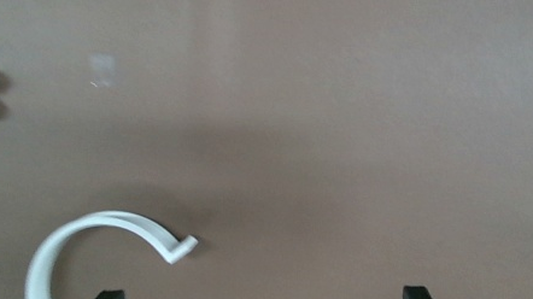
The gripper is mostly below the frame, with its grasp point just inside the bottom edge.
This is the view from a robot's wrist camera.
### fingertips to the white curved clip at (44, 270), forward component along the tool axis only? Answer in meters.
0.290 meters or so.

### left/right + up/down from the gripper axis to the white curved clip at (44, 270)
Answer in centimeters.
You'd move 24.3 centimeters to the left and 11.3 centimeters down.

